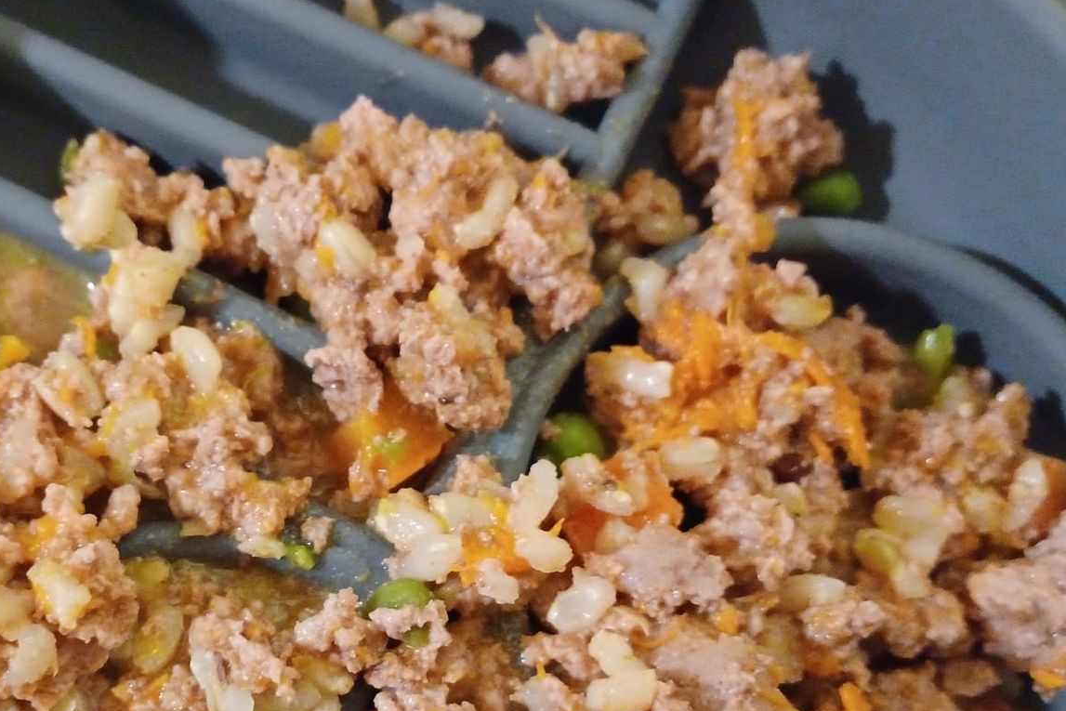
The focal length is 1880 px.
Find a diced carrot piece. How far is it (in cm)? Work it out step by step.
Location: (387, 444)
Edges: (346, 469), (433, 415)
Span in the image = sqrt((433 - 346)^2 + (469 - 415)^2) = 102 px
Actual span: about 1.1 cm
Depth = focal length * actual span / span in the image = 1880 * 1.1 / 102 = 20.3 cm
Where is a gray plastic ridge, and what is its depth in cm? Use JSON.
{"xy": [14, 210], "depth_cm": 19.3}
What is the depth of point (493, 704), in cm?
18.4
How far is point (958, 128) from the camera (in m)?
0.20
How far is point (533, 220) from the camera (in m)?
0.19
